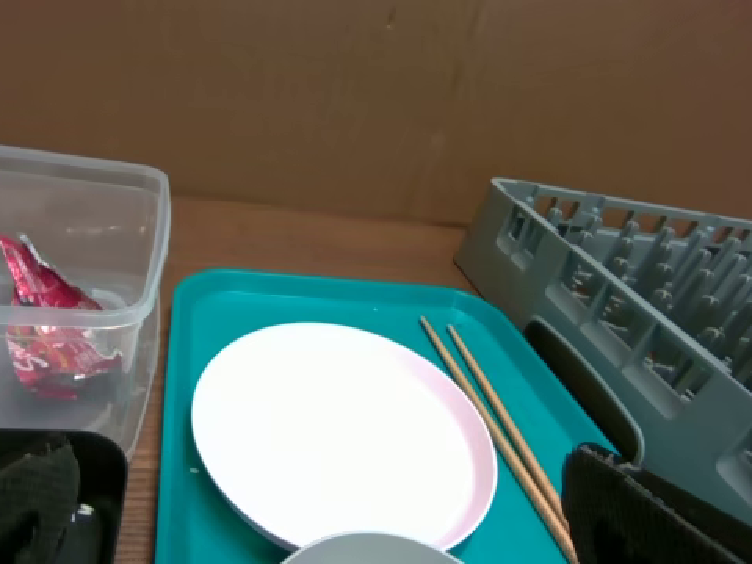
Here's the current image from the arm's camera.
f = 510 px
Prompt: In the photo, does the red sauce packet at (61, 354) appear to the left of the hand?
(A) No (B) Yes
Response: B

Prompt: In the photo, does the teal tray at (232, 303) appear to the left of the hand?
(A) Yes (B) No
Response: A

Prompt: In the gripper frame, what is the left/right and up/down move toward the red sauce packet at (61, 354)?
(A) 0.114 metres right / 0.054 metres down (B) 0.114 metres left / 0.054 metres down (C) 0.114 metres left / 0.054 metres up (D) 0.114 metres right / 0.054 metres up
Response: B

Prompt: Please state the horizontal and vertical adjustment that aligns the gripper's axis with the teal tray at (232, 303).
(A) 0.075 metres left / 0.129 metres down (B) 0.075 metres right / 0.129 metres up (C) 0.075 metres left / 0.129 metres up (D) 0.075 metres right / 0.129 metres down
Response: A

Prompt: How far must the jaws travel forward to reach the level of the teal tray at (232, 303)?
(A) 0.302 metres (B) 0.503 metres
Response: A

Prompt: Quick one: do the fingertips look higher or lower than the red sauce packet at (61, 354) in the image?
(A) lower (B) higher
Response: A

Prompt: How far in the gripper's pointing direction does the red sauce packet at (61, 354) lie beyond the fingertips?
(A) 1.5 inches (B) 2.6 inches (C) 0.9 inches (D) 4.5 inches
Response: D

